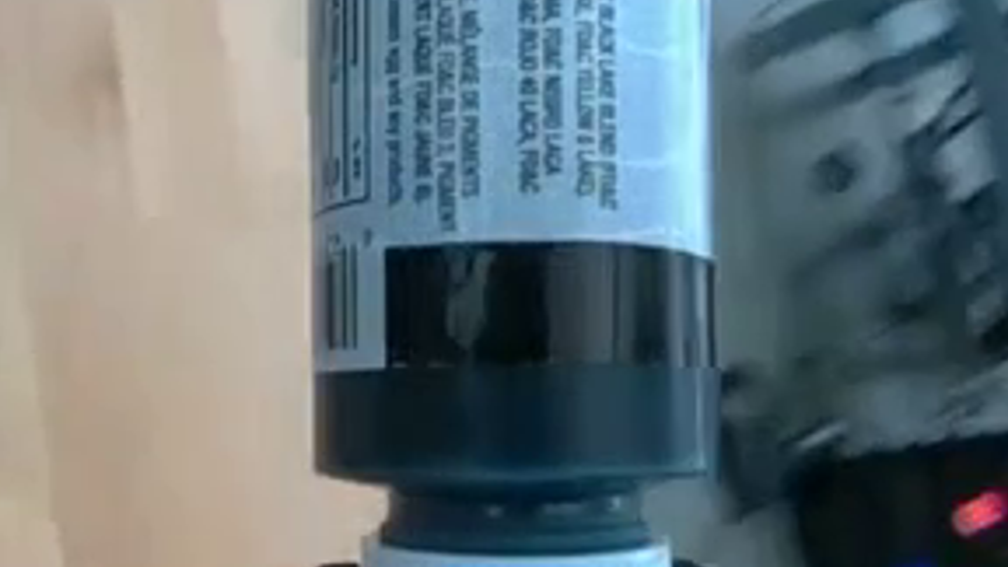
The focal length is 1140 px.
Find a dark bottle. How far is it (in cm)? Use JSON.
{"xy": [516, 99], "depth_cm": 8.6}
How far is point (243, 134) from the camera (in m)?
0.43
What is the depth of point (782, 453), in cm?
243.3
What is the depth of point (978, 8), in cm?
239.1
